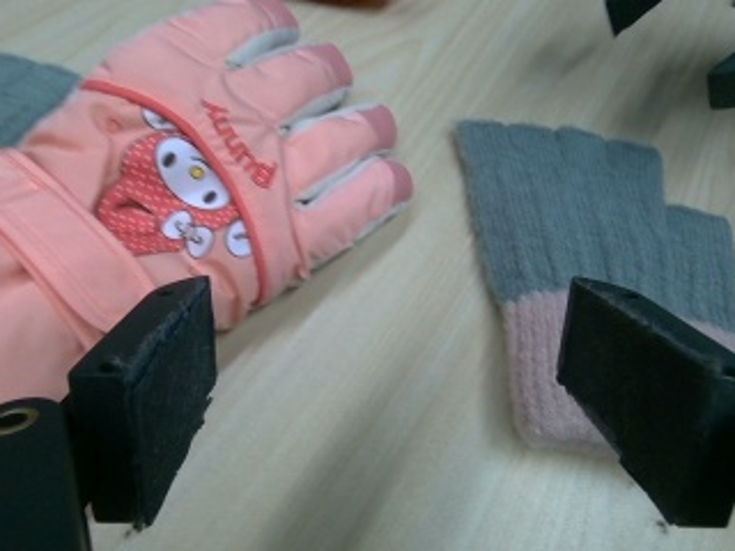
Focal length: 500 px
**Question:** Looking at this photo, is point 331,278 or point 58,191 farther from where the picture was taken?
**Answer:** Point 331,278

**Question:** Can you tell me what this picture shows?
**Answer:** A padded pink glove with a cartoon character and some grey and pink knitted handwear lie on a pale wood-grain surface, with dark gripper jaws in the foreground.

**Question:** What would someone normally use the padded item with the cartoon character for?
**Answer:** It is worn to keep a hand warm in cold weather.

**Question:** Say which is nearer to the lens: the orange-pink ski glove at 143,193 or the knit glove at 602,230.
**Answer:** The orange-pink ski glove

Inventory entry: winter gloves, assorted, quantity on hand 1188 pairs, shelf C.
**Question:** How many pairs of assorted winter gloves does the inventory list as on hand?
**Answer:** The inventory lists 1188 pairs on hand.

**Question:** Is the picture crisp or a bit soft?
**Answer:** A bit soft and blurry.

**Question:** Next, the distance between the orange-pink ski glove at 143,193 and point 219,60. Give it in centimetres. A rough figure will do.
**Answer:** Approximately 6 cm

